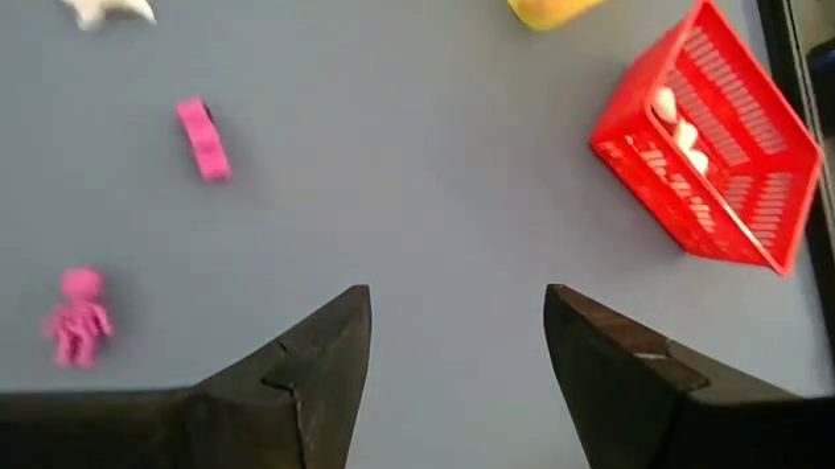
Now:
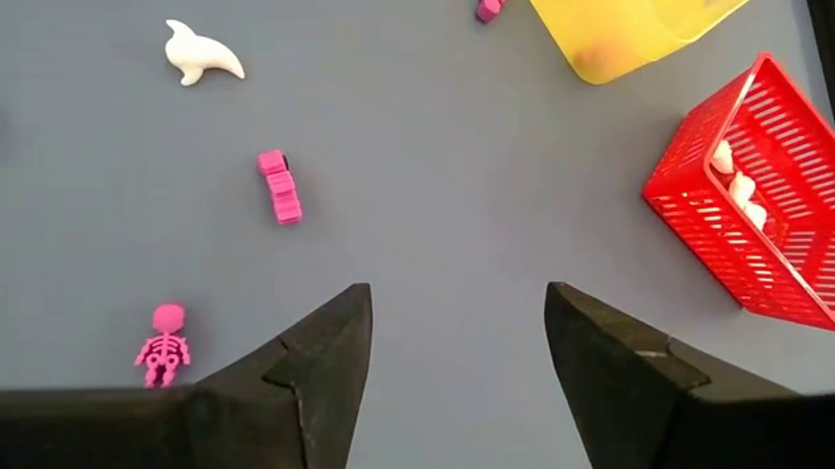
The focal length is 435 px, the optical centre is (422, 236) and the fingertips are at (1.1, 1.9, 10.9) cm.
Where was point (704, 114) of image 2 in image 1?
[647, 61]
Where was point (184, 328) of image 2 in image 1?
[100, 296]
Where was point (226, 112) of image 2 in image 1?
[135, 59]
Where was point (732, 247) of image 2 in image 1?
[676, 194]
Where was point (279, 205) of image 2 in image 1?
[203, 160]
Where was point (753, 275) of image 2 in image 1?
[696, 220]
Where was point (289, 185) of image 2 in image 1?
[214, 138]
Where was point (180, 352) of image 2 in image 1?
[98, 321]
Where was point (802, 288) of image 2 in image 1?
[741, 231]
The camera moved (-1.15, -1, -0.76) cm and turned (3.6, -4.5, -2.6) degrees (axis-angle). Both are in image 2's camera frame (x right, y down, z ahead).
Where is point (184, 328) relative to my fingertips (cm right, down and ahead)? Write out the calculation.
Match in image 1: (100, 296)
Lens distortion: small
Without the rotation = (100, 296) rotated by (-3.6, 4.5, 2.6) degrees = (145, 307)
Parallax in x = 145 - 184 = -39 px
Pixels from centre = 145 - 422 = -277 px
Depth = (focal length * move right - pixels from centre * move ahead) / parallax = (435 * (-1.15) - (-277) * (-0.76)) / (-39) = (-500.25 - 210.52) / (-39) = -710.77 / (-39) = 18.2 cm
Right of the camera: about -10.1 cm
Down from the camera: about 3.9 cm
Offset = (right, down, depth) - fingertips = (-10.1, 3.9, 18.2) - (1.1, 1.9, 10.9) = (-11.2, 2.0, 7.3) cm
Would the fingertips close on that exact spot? no
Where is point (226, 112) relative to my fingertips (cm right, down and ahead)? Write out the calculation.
Match in image 1: (135, 59)
Lens distortion: small, but the parallax is too slight for a reliable depth
Depth by eye: about 20.0 cm
Right of the camera = (x - centre x) * depth / focal length = (226 - 422) * 20.0 / 435 = -9.0 cm
Down from the camera = (y - centre y) * depth / focal length = (112 - 236) * 20.0 / 435 = -5.7 cm
Offset = (right, down, depth) - fingertips = (-9.0, -5.7, 20.0) - (1.1, 1.9, 10.9) = (-10.1, -7.6, 9.1) cm
Would the fingertips close on that exact spot? no
